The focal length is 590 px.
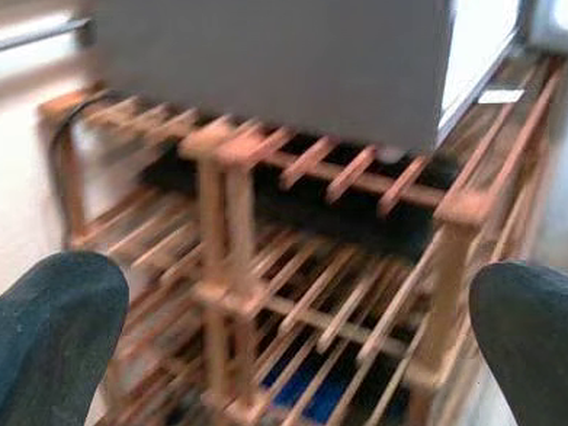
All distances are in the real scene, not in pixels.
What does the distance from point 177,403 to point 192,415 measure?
0.031 metres

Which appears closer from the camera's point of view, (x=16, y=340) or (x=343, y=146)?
(x=16, y=340)

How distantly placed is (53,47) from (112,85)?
78 mm

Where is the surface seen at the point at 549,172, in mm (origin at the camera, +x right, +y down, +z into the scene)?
(471, -70, 1070)

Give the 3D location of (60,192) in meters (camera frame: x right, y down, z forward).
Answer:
(-0.277, -0.024, 0.719)

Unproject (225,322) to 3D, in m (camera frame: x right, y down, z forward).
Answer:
(-0.068, 0.130, 0.691)

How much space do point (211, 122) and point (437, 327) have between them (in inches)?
11.91

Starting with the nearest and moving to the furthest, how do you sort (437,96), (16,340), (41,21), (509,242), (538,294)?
1. (16,340)
2. (538,294)
3. (437,96)
4. (41,21)
5. (509,242)

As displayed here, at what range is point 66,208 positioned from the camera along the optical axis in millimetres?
731

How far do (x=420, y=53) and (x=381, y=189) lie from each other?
0.120 m

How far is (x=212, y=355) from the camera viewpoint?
727mm

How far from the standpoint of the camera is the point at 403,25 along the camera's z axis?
0.502 meters

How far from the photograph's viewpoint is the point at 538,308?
0.282 ft

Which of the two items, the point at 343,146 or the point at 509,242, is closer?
the point at 343,146

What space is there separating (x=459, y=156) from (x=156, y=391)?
0.616 m

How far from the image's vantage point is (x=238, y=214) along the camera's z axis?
59.2 centimetres

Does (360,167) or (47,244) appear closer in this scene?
(360,167)

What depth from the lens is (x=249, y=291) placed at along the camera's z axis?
0.651 metres

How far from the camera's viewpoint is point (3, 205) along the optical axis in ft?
2.175

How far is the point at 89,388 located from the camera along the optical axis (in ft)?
0.291

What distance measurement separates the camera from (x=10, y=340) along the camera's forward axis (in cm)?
6.6

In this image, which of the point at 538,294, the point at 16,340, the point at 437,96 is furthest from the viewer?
the point at 437,96

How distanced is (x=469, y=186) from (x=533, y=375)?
1.525 feet
